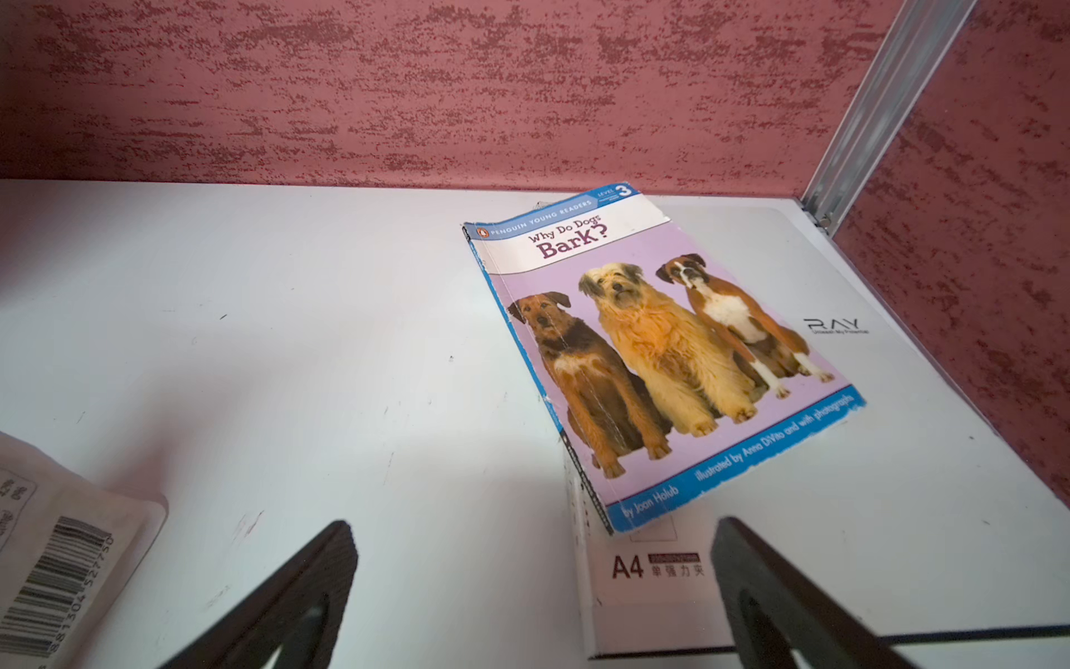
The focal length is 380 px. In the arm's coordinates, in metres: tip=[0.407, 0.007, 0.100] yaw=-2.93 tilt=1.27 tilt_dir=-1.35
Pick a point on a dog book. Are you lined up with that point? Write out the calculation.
Dog book: pixel (681, 384)
Going straight down, the gripper lands at: (535, 624)
Error right in the image ≈ 0.080 m
Error up in the image ≈ 0.095 m
Image right, in the arm's axes = (cos(yaw), sin(yaw)) = (cos(-2.93), sin(-2.93)) = (-0.978, -0.210)
Image up, in the arm's axes = (-sin(yaw), cos(yaw)) = (0.210, -0.978)
Move = error right × image right + error up × image up = 0.080 × (-0.978, -0.210) + 0.095 × (0.210, -0.978) = (-0.058, -0.110) m
New position = tip + move = (0.407, 0.007) + (-0.058, -0.110) = (0.349, -0.103) m
Distance to move = √((-0.058)² + (-0.110)²) = 0.124 m
Lined up (within 0.02 m)? 0.124 ≥ 0.02, so no
